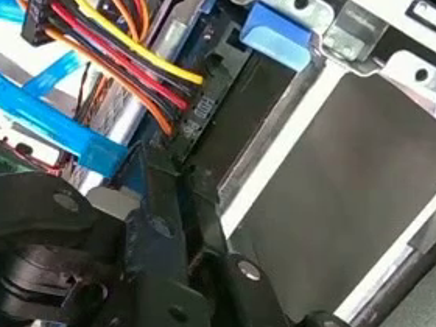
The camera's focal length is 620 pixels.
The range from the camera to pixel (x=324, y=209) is 10.0 inches.
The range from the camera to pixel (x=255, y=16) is 6.0 inches.
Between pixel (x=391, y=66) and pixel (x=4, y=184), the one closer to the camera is pixel (x=4, y=184).
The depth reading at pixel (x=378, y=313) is 6.9 inches.
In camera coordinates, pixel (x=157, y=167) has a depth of 5.9 inches.
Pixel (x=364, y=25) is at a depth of 6.2 inches.
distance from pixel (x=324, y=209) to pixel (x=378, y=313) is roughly 3.2 inches
